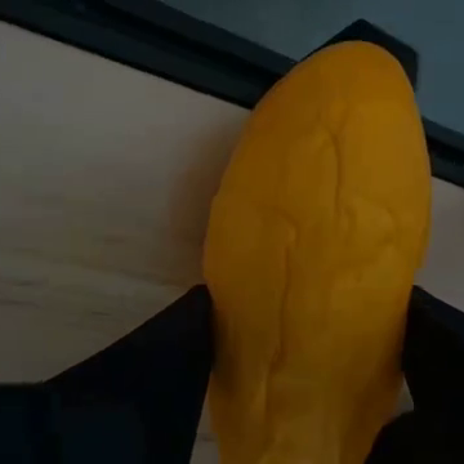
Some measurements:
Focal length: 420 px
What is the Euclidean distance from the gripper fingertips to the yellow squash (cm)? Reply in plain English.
Distance is 3.4 cm.
